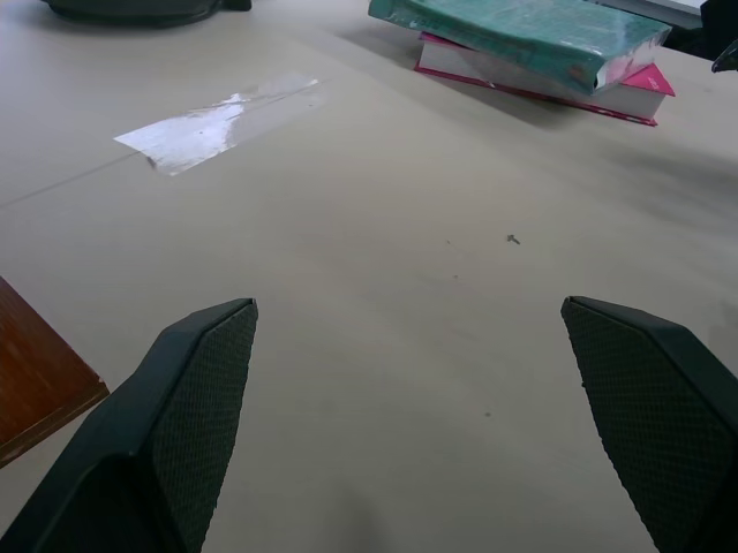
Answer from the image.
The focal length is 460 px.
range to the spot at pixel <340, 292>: 195 millimeters
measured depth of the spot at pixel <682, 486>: 64 millimeters
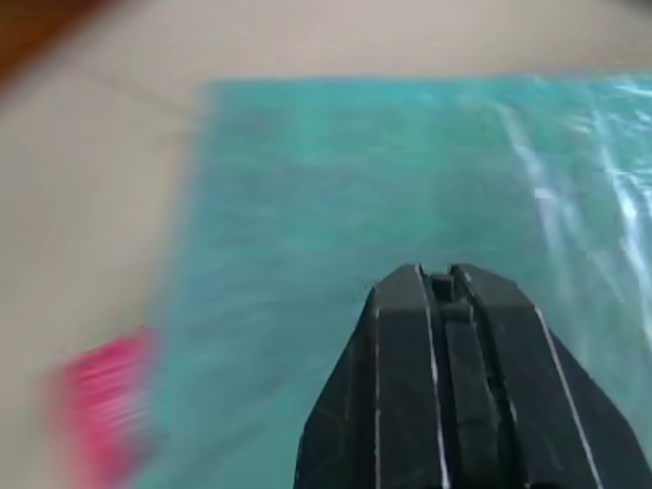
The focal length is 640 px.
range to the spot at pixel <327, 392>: 69 millimeters
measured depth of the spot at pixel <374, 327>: 72 millimeters
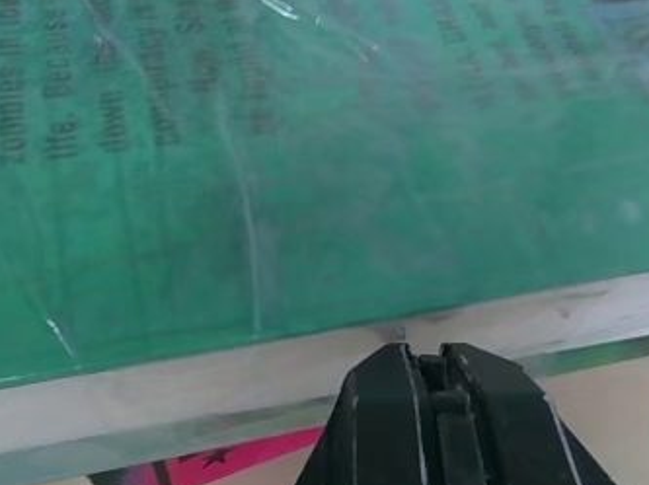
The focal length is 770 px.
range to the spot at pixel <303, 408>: 114 millimeters
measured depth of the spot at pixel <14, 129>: 110 millimeters
